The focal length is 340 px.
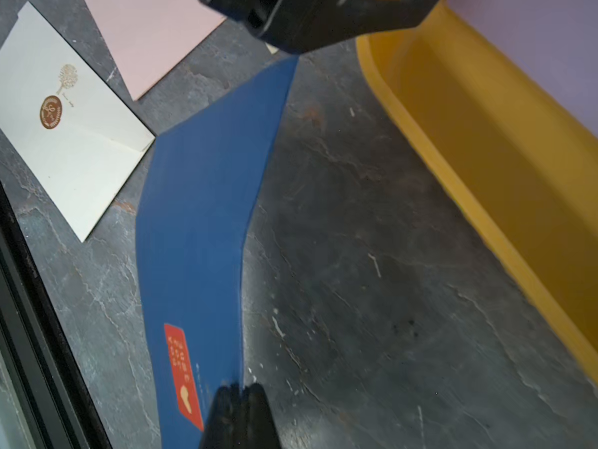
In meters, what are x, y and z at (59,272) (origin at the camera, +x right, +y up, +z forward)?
(-0.219, -0.041, 0.273)

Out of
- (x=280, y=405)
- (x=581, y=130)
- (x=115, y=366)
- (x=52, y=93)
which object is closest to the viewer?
(x=581, y=130)

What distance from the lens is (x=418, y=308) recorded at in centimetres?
21.3

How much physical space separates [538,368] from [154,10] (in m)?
0.343

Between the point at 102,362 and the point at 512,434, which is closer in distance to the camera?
the point at 512,434

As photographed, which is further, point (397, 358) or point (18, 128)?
point (18, 128)

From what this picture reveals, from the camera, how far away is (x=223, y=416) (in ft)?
0.258

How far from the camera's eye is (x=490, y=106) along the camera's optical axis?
0.679 ft

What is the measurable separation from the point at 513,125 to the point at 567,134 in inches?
0.91

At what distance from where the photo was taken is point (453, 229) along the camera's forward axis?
21.1 cm

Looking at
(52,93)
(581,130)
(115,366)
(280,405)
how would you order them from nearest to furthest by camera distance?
(581,130)
(280,405)
(115,366)
(52,93)

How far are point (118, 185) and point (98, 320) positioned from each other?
108mm

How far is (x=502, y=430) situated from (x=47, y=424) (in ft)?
1.111

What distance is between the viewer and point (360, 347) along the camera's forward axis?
0.219 meters

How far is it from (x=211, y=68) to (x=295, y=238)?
0.137 meters

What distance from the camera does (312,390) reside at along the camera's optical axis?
8.83 inches

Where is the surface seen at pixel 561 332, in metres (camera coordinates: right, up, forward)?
(0.092, -0.036, 0.142)

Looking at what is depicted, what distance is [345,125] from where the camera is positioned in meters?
0.225

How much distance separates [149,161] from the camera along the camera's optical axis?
0.836ft

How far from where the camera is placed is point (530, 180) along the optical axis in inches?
7.98

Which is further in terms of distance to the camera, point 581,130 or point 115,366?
point 115,366

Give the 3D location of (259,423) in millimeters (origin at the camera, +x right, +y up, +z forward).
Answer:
(-10, -42, 77)

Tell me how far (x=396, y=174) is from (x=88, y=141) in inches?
9.95
